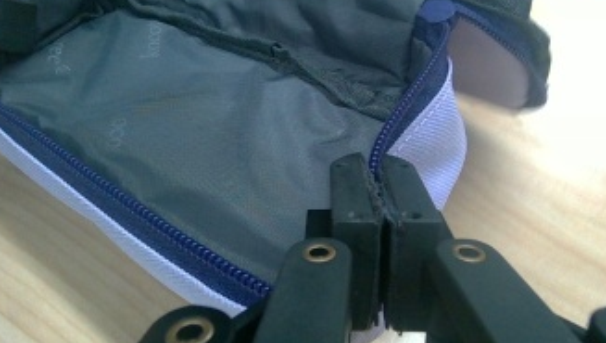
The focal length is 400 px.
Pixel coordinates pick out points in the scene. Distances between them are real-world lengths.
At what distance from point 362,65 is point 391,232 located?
0.428 ft

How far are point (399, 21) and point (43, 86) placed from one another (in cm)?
16.1

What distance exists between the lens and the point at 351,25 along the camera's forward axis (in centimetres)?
18.8

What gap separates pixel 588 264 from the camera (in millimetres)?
174

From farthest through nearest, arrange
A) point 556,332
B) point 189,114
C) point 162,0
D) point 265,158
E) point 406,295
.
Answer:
point 162,0, point 189,114, point 265,158, point 406,295, point 556,332

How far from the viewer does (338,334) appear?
5.4 cm

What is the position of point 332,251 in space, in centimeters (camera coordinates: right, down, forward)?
(0.5, 1.4, 7.1)

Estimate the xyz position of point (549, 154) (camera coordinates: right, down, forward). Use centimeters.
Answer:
(13.8, -0.9, 21.4)

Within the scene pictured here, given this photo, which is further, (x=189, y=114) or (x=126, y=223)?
(x=189, y=114)

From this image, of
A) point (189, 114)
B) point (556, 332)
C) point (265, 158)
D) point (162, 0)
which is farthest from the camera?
point (162, 0)

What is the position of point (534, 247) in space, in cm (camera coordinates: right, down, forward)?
(10.9, 3.6, 18.1)

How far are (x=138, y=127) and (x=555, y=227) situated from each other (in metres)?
0.195

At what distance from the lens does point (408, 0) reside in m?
0.177

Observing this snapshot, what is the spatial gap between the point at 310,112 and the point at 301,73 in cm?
3.0

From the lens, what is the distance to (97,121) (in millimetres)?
170

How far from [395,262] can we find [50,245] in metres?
0.188

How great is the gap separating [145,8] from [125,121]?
84mm

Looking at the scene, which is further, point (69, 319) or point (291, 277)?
point (69, 319)

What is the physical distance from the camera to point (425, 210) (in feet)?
0.256

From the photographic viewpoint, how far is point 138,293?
184 millimetres

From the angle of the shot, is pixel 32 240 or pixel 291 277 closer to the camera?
pixel 291 277

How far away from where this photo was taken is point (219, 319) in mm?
60

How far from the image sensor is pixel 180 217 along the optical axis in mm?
126
